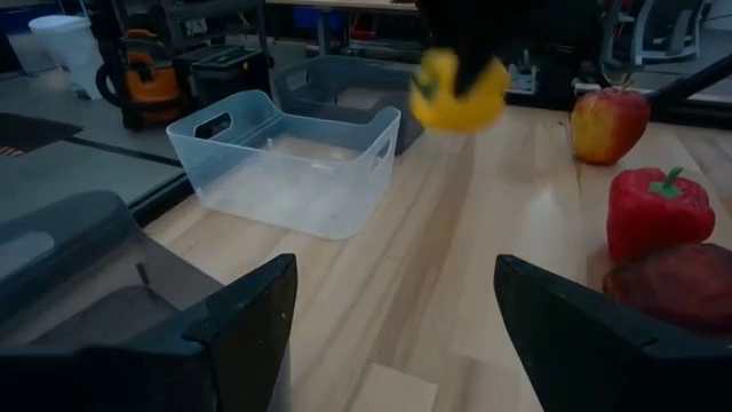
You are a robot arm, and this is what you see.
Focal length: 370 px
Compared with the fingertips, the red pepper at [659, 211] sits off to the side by 8 inches right.
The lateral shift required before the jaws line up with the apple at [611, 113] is 10 inches right.
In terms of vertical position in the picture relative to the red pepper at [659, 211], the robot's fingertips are further down.
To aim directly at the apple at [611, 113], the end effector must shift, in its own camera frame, up.
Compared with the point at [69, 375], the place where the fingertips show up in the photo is higher.
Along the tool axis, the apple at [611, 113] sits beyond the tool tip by 13 inches.
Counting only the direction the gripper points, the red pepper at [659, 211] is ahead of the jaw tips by 6 inches.
